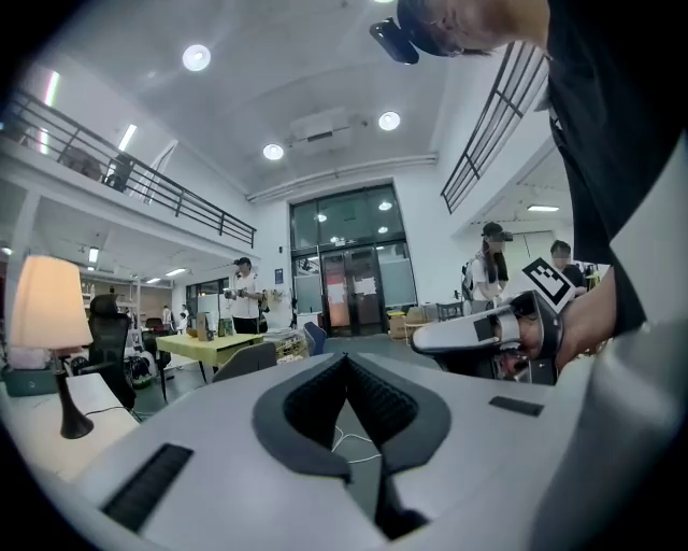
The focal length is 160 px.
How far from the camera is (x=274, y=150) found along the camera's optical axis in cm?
340.9

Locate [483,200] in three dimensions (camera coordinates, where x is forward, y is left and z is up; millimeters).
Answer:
(2361, -2645, 1398)

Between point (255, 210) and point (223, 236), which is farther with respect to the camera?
point (255, 210)

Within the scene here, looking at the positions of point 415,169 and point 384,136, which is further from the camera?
point 415,169

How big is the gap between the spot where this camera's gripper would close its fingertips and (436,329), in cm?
8.1

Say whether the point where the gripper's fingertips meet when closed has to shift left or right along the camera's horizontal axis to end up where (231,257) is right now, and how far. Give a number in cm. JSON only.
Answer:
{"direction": "left", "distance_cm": 297.0}

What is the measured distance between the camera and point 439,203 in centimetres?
407.6

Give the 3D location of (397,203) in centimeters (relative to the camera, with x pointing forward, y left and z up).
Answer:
(463.3, -165.1, 216.8)

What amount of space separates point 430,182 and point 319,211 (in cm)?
358.7

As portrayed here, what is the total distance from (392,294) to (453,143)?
4217mm

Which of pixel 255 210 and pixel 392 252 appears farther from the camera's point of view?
pixel 255 210

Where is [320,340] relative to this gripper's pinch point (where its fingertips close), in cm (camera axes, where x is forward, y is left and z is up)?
(157.3, 25.2, -66.5)

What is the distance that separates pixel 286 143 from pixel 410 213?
161.10 inches

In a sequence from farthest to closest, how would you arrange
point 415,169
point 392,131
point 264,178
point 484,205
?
point 264,178 > point 415,169 > point 392,131 > point 484,205

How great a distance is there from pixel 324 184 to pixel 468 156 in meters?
3.956

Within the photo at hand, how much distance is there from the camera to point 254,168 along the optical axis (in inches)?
178.49

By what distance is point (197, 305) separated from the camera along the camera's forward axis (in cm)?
521.5

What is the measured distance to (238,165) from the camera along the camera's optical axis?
13.312 ft

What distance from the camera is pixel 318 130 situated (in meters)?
2.994

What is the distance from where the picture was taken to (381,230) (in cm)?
461.4

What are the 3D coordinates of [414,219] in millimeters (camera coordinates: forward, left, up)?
(4198, -1978, 1549)

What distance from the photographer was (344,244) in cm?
470.8

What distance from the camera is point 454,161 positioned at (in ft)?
10.121

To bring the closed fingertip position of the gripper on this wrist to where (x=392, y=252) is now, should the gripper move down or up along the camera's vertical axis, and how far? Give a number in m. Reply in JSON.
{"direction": "up", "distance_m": 0.681}

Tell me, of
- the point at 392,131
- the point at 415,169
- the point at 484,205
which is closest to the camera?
the point at 484,205

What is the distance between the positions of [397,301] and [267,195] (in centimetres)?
525.4

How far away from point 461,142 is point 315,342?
186.95 inches
